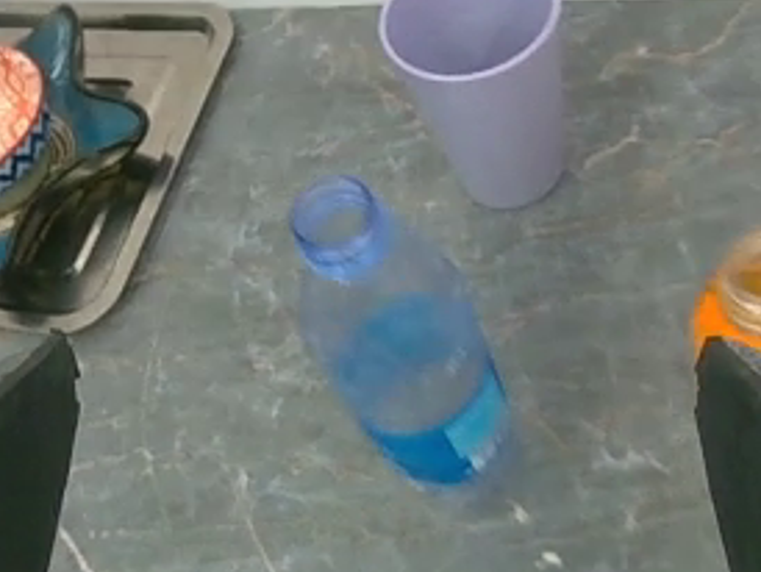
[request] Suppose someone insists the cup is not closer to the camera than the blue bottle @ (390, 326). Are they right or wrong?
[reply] right
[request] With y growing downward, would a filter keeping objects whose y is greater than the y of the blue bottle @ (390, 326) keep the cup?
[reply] no
